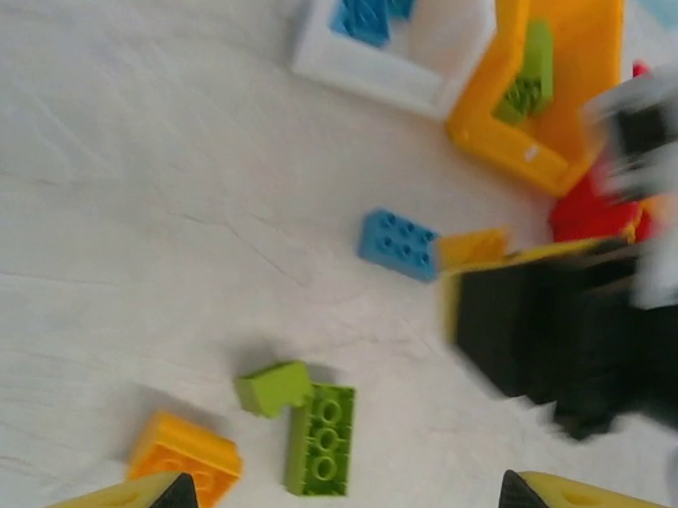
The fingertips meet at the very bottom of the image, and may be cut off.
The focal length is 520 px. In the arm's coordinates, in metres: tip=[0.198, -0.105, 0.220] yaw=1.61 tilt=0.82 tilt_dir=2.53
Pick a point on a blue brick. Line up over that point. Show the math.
Blue brick: pixel (397, 242)
Where the gripper would land: (126, 430)
Offset right in the picture ≈ 0.159 m
Offset up in the picture ≈ 0.116 m
Picture right, in the arm's axes = (cos(yaw), sin(yaw)) = (cos(1.61), sin(1.61)) = (-0.039, 0.999)
Picture up, in the arm's axes = (-sin(yaw), cos(yaw)) = (-0.999, -0.039)
Move = offset right × picture right + offset up × picture up = 0.159 × (-0.039, 0.999) + 0.116 × (-0.999, -0.039) = (-0.122, 0.154) m
Goal = tip + move = (0.198, -0.105) + (-0.122, 0.154) = (0.076, 0.049) m
Length of the move = √((-0.122)² + 0.154²) = 0.196 m
Lined up before moving (within 0.02 m)? 0.196 ≥ 0.02, so no
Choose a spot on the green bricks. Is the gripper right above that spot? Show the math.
Green bricks: pixel (322, 438)
Where the gripper would land: (126, 430)
Offset right in the picture ≈ 0.106 m
Offset up in the picture ≈ -0.008 m
Picture right, in the arm's axes = (cos(yaw), sin(yaw)) = (cos(1.61), sin(1.61)) = (-0.039, 0.999)
Picture up, in the arm's axes = (-sin(yaw), cos(yaw)) = (-0.999, -0.039)
Move = offset right × picture right + offset up × picture up = 0.106 × (-0.039, 0.999) + (-0.008) × (-0.999, -0.039) = (0.004, 0.106) m
Goal = tip + move = (0.198, -0.105) + (0.004, 0.106) = (0.202, 0.001) m
Length of the move = √(0.004² + 0.106²) = 0.106 m
Lined up (within 0.02 m)? 0.106 ≥ 0.02, so no
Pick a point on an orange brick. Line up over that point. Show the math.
Orange brick: pixel (184, 454)
Where the gripper would land: (126, 430)
Offset right in the picture ≈ 0.020 m
Offset up in the picture ≈ -0.010 m
Picture right, in the arm's axes = (cos(yaw), sin(yaw)) = (cos(1.61), sin(1.61)) = (-0.039, 0.999)
Picture up, in the arm's axes = (-sin(yaw), cos(yaw)) = (-0.999, -0.039)
Move = offset right × picture right + offset up × picture up = 0.020 × (-0.039, 0.999) + (-0.010) × (-0.999, -0.039) = (0.009, 0.020) m
Goal = tip + move = (0.198, -0.105) + (0.009, 0.020) = (0.207, -0.085) m
Length of the move = √(0.009² + 0.020²) = 0.022 m
Lined up before moving (within 0.02 m)? 0.022 ≥ 0.02, so no
